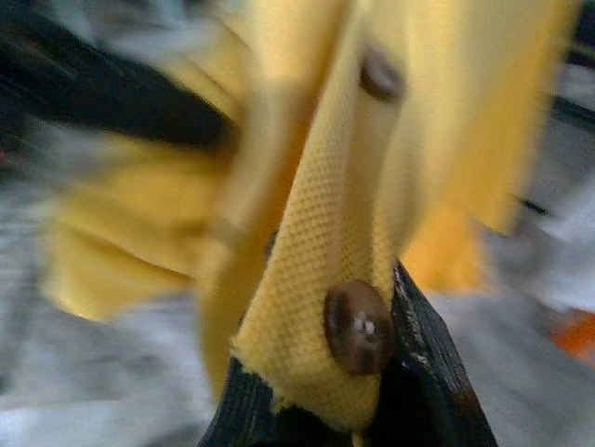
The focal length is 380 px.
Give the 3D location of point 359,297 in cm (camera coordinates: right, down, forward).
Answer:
(1.0, 1.3, 6.2)

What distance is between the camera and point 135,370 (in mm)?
773

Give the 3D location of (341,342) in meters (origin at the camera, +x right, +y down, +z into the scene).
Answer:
(0.007, 0.020, 0.061)

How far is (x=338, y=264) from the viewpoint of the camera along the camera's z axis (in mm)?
65

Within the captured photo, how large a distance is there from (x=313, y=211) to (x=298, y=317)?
0.058 feet

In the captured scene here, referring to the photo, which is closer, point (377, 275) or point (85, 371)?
point (377, 275)

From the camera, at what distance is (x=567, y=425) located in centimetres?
81.1

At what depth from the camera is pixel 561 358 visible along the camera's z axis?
88.7cm

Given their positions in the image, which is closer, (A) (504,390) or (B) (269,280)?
(B) (269,280)

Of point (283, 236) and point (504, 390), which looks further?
point (504, 390)

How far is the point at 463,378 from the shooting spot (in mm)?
75

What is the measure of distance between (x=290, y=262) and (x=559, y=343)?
1.097m

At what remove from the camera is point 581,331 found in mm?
927

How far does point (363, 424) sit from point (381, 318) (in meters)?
0.018

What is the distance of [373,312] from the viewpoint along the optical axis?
0.201 ft

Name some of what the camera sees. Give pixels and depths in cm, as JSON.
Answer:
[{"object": "brown button", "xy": [358, 326], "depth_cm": 6.1}]

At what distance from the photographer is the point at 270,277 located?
0.204 feet

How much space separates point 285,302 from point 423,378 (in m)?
0.025
